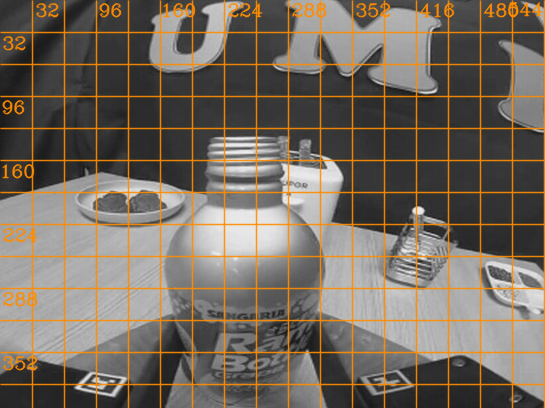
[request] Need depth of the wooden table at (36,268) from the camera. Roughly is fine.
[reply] The scene depth at the wooden table at (36,268) is 29 centimetres.
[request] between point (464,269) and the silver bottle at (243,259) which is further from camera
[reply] Of the pair point (464,269) and the silver bottle at (243,259), the one farther out is point (464,269).
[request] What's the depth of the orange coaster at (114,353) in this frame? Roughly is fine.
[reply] The scene depth at the orange coaster at (114,353) is 9 centimetres.
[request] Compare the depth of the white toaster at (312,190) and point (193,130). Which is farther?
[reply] Of the white toaster at (312,190) and point (193,130), the more remote from the camera is point (193,130).
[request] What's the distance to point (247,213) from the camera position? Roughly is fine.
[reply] From the lens, point (247,213) is about 11 centimetres away.
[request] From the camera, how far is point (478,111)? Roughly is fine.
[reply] Along the camera's viewing axis, point (478,111) is 55 centimetres out.
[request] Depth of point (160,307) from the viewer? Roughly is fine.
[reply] The camera sees point (160,307) at a depth of 29 centimetres.
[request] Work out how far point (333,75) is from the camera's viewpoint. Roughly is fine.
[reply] From where the picture was taken, point (333,75) is about 64 centimetres away.
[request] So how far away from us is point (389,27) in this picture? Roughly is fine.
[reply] The camera is separated from point (389,27) by 55 centimetres.
